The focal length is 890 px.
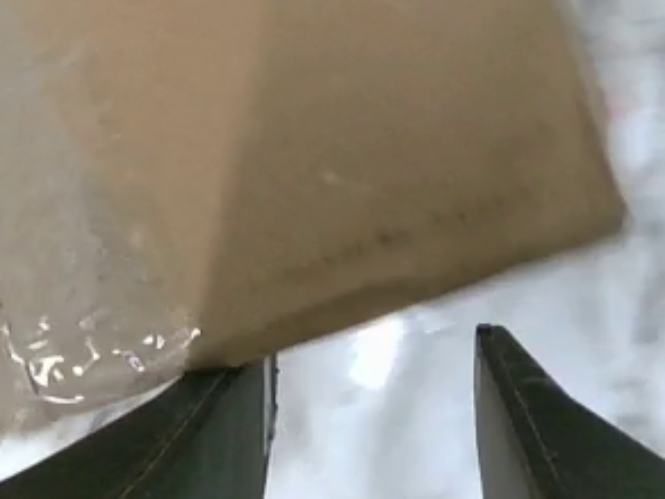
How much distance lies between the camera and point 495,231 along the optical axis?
0.386 feet

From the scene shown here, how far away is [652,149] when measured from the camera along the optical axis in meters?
0.198

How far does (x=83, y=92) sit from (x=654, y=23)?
0.429ft

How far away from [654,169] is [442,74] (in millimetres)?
106

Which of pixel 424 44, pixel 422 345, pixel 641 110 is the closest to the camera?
pixel 424 44

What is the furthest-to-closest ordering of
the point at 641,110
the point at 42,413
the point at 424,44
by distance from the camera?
1. the point at 641,110
2. the point at 42,413
3. the point at 424,44

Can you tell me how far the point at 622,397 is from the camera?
21.5 centimetres

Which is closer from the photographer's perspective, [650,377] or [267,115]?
[267,115]

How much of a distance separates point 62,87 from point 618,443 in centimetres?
8.0

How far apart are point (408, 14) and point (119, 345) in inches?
2.35

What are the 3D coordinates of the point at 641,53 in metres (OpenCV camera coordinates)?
(0.069, -0.044, 0.193)

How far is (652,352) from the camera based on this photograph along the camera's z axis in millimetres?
210

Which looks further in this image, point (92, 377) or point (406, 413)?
point (406, 413)

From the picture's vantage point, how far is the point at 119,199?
120 millimetres

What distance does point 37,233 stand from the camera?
0.123 metres

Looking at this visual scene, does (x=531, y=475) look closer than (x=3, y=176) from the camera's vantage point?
Yes

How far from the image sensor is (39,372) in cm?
12.9

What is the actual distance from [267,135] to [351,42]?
0.63 inches

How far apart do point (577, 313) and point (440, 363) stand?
0.121 feet

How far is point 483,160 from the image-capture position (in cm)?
11.5

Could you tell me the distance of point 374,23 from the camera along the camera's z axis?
110mm

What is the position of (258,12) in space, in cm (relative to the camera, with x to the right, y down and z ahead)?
(-0.9, -2.9, 11.1)

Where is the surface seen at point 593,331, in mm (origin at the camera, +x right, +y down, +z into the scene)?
(64, 20, 213)
